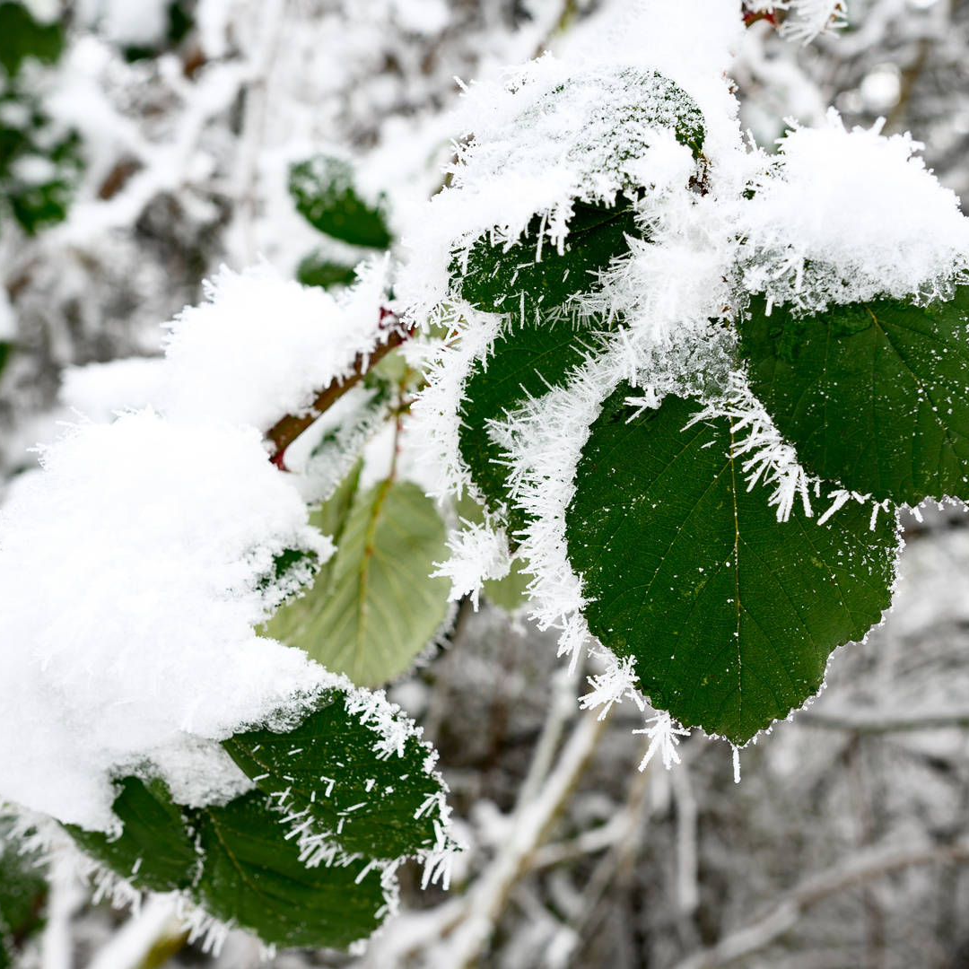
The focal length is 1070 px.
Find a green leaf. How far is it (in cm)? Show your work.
Pixel: (714, 570)
Endpoints: (587, 442), (822, 680)
Span in the image = √((822 - 587)² + (680 - 442)²) = 334 px
Actual span ≈ 5.8 cm
Depth = focal length × actual span / span in the image = 1070 × 5.8 / 334 = 18.6 cm
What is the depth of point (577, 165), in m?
0.175
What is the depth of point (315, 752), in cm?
19.4
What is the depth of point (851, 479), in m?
0.176
